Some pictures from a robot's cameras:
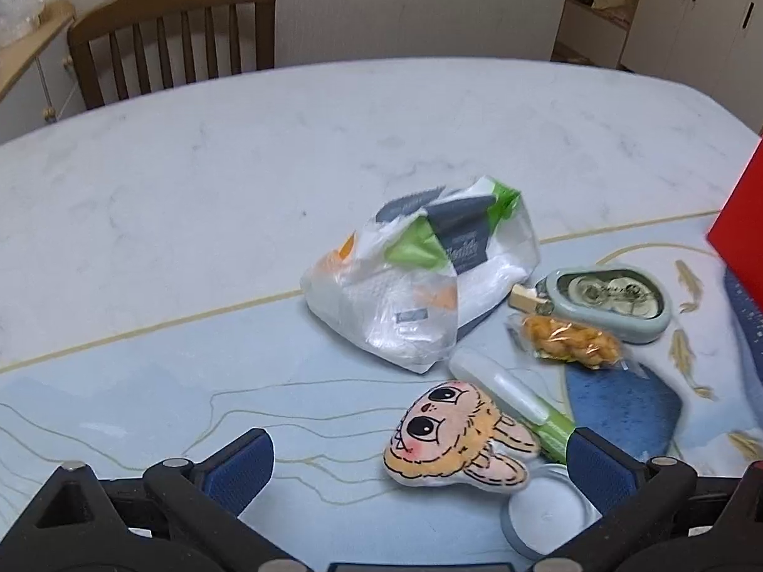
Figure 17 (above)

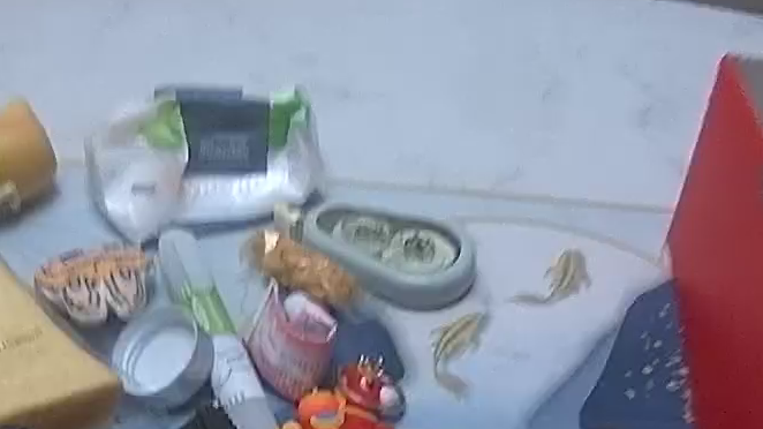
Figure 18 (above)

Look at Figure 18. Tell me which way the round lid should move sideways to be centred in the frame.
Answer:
Right.
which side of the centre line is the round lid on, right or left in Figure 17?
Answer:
Right.
